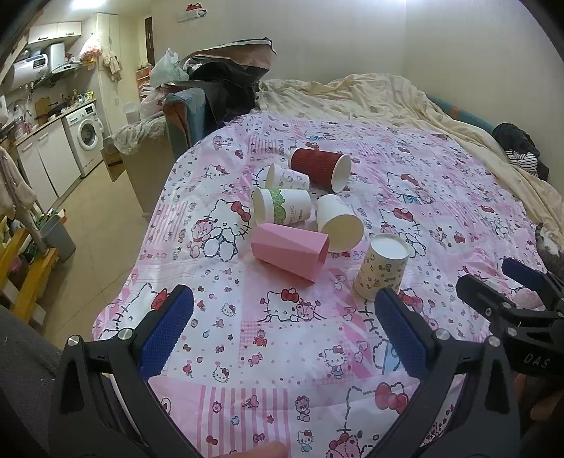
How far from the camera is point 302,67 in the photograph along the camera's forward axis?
134.2cm

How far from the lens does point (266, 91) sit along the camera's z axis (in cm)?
127.0

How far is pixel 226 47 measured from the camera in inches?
36.13

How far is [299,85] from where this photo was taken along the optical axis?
1346 mm

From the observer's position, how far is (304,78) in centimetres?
139.6

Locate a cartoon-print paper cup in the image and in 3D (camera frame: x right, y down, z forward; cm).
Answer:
[382,266], at (11.8, 4.8, 23.5)

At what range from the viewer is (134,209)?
1.161 m

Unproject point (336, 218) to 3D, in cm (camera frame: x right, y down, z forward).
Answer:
(7.4, -1.0, 29.4)

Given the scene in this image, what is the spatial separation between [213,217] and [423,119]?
138.7 cm

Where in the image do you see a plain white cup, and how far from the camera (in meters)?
(338, 222), 0.298 meters

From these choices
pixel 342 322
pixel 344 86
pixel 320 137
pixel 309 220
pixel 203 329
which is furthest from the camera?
pixel 344 86

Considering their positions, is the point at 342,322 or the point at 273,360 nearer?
the point at 273,360

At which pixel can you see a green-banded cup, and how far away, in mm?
(282, 210), 328 mm

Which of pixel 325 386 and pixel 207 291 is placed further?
pixel 207 291

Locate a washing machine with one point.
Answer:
(86, 136)

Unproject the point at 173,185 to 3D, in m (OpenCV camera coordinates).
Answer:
(-0.247, -0.092, 0.438)

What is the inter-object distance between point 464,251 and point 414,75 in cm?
172.8

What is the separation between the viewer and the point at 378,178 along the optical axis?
51.3 centimetres

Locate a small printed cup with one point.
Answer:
(287, 178)

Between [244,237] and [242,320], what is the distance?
0.476 ft

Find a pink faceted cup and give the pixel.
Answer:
(289,252)

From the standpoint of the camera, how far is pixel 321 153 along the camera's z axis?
441 mm

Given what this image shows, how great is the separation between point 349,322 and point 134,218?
52.14 inches
